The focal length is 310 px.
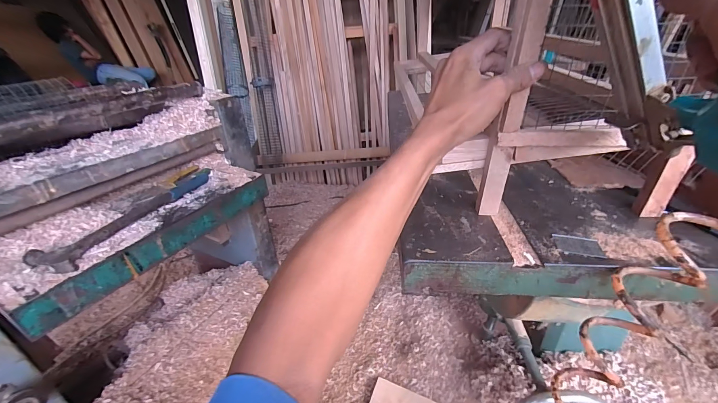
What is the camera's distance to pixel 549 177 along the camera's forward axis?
1.565ft

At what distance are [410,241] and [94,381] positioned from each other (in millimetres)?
1166

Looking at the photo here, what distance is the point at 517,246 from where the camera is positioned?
0.34 m

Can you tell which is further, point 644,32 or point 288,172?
point 288,172

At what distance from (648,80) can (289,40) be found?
1813 mm

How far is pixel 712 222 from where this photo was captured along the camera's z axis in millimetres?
269

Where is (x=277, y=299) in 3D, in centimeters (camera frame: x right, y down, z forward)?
(-5.6, 6.7, 21.4)

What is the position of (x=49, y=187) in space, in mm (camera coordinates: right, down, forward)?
(-534, -23, 535)

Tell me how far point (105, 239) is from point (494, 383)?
0.91m

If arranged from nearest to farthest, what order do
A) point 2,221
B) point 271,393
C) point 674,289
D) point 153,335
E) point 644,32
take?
point 271,393 < point 644,32 < point 674,289 < point 2,221 < point 153,335

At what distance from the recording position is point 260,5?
172.6 centimetres

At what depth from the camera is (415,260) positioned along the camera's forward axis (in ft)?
1.07

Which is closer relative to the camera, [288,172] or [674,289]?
[674,289]

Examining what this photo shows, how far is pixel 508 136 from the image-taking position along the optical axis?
0.33 metres

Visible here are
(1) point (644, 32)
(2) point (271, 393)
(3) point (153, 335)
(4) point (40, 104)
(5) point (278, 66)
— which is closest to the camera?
(2) point (271, 393)

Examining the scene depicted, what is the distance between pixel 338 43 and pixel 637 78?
1717 mm

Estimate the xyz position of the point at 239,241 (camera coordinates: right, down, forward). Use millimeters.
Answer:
(-403, 136, 1052)

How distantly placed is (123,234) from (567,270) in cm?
70.1

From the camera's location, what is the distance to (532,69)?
0.933 feet

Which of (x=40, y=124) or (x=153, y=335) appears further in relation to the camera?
(x=153, y=335)

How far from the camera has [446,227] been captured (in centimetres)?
37.0

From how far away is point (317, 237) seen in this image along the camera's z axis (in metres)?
0.23

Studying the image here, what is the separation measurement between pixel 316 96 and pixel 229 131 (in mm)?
1075
